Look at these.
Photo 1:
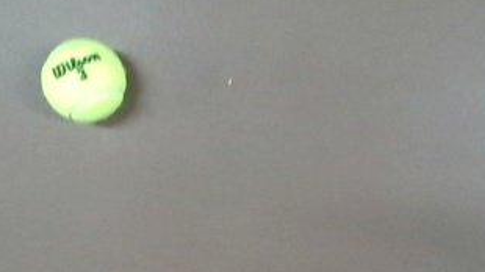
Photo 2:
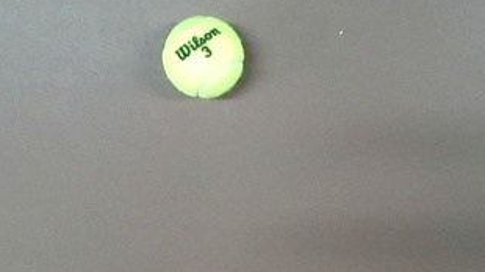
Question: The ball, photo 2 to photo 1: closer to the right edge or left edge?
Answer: Left edge.

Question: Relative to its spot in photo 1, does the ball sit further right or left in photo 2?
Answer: Right.

